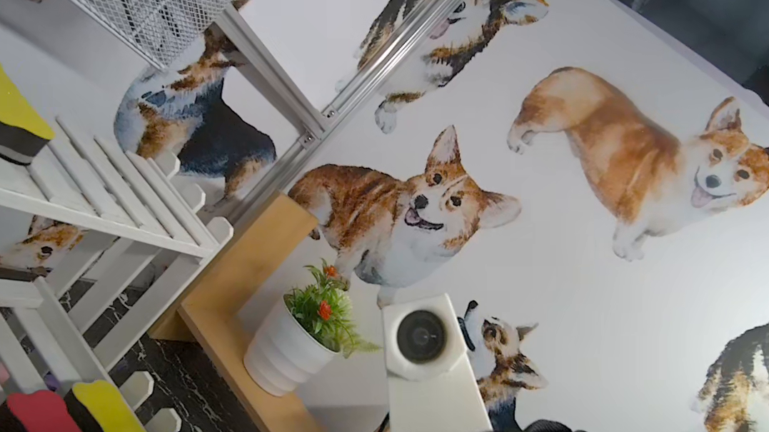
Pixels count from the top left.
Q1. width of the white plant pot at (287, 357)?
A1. 10.5 centimetres

